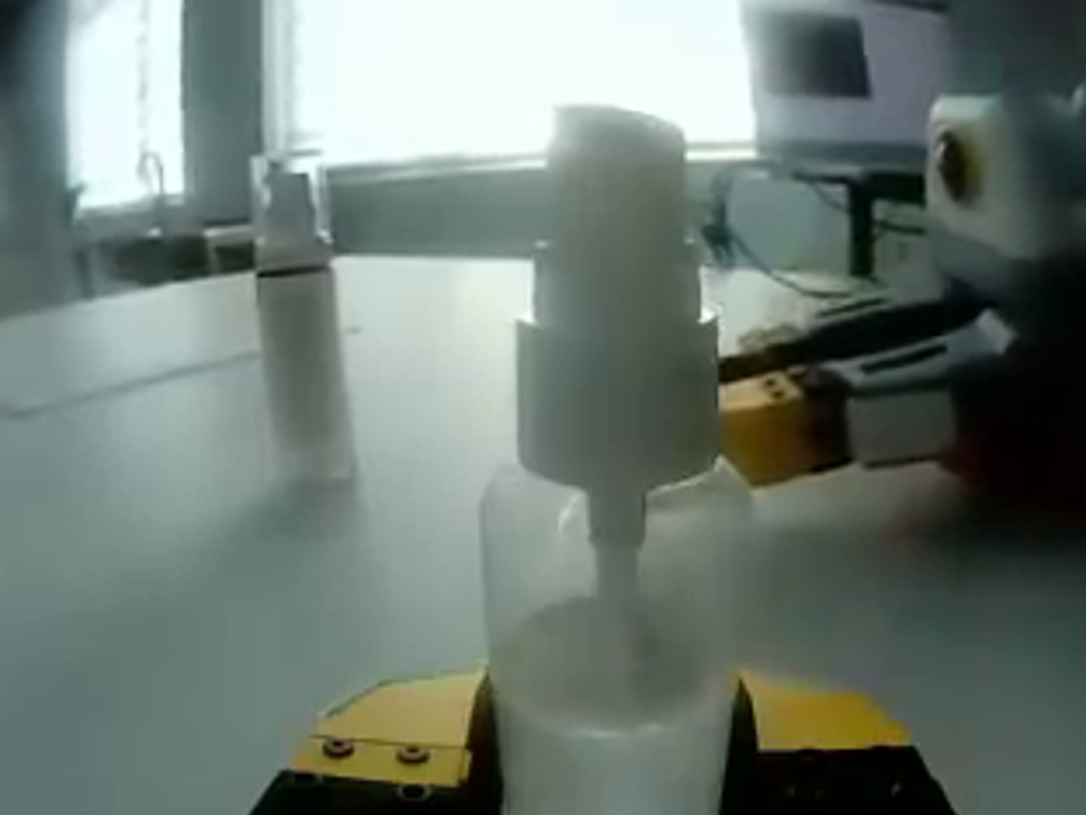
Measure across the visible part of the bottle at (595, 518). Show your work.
Physical size ≈ 3.0 cm
Endpoints: (484, 518), (747, 518)
Size in pixels = 747 - 484 = 263 px
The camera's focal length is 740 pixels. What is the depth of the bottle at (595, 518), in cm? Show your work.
Depth = focal length · physical size / size in pixels = 740 · 3.0 / 263 = 8.4 cm
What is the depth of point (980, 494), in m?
0.229
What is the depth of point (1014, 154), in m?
0.180
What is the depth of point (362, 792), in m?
0.075
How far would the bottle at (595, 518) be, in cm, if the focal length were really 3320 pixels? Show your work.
Depth = focal length · physical size / size in pixels = 3320 · 3.0 / 263 = 37.9 cm
